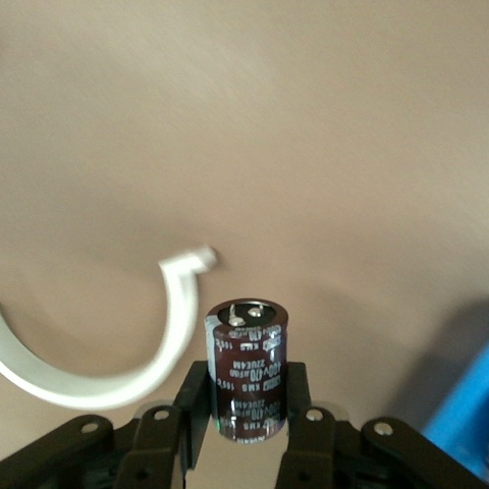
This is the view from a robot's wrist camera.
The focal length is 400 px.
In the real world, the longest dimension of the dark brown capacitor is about 5.4 centimetres.
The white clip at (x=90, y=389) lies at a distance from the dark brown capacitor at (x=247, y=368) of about 20.5 centimetres.
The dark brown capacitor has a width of 2.9 centimetres.
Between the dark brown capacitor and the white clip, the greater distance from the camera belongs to the white clip.
